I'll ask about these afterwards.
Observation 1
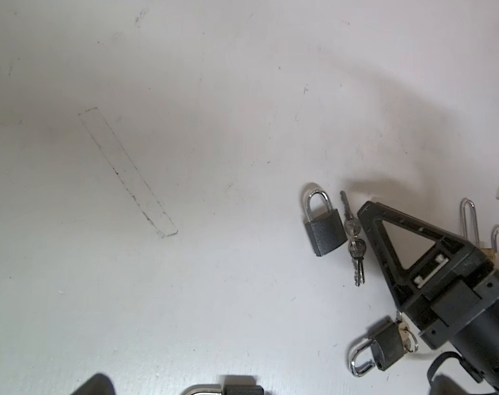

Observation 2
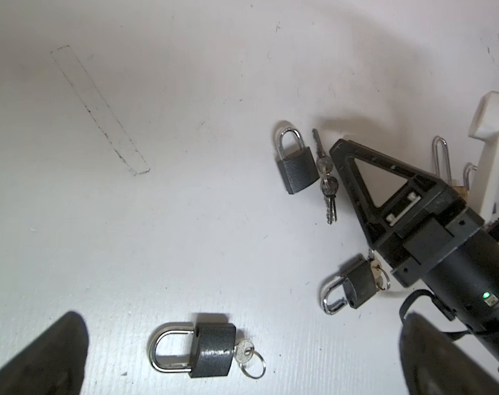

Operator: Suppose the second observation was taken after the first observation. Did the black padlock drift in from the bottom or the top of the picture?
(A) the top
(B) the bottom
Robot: (B)
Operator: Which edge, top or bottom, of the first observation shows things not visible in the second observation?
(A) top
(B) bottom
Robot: (A)
